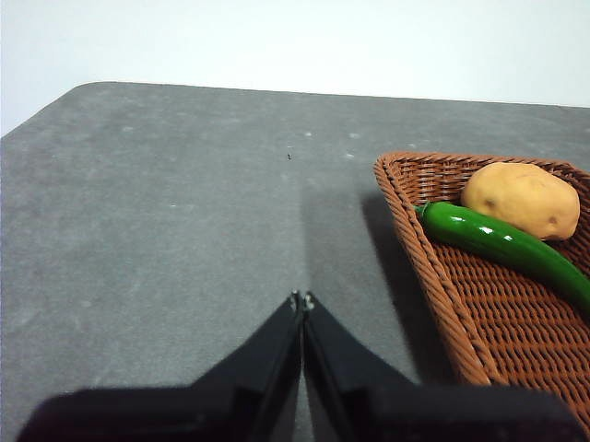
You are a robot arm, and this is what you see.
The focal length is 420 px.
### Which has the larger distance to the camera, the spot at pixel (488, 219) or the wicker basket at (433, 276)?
Farther: the spot at pixel (488, 219)

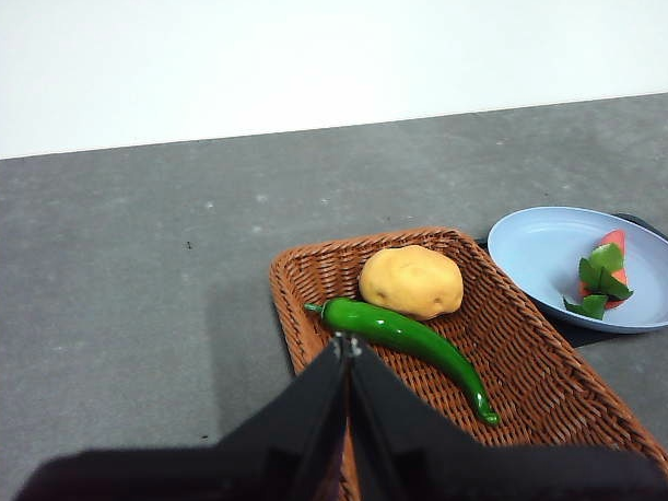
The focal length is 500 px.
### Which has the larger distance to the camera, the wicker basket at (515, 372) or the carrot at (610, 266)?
Farther: the carrot

